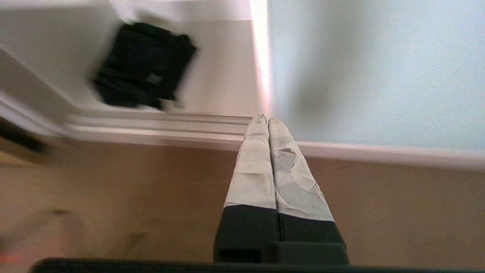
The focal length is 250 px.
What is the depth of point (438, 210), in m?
0.745
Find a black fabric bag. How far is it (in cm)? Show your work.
Pixel: (140, 72)
Endpoints: (108, 54), (178, 82)
Size in pixels = sqrt((178 - 108)^2 + (82 - 54)^2) = 75 px
Real size ≈ 28.9 cm
Distance from the camera = focal length * real size / size in pixels = 250 * 28.9 / 75 = 96.3 cm
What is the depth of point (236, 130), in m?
0.859
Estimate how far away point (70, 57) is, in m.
0.918
